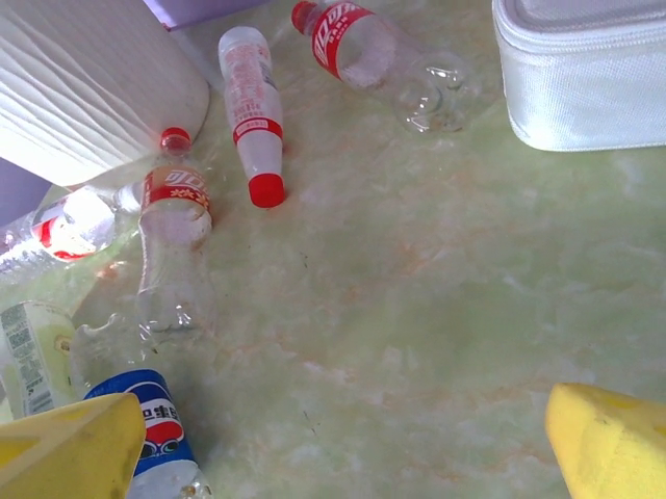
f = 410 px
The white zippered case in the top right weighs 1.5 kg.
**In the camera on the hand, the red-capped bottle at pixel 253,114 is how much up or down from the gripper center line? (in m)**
0.030 m up

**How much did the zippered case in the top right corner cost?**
The photo doesn't show what the case cost, so I can't tell.

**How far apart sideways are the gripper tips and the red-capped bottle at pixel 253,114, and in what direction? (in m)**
0.077 m to the left

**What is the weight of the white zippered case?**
The white zippered case weighs 1.5 kg.

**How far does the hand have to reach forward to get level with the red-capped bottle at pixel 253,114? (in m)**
0.316 m

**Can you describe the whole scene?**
Several empty-looking plastic bottles lie on a greenish marbled surface, along with a white tube-like container, a pale paper-like cup and a white ribbed container. A white zippered case sits at the top right. Two yellow gripper fingers show at the bottom corners.

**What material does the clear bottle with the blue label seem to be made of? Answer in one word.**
Plastic

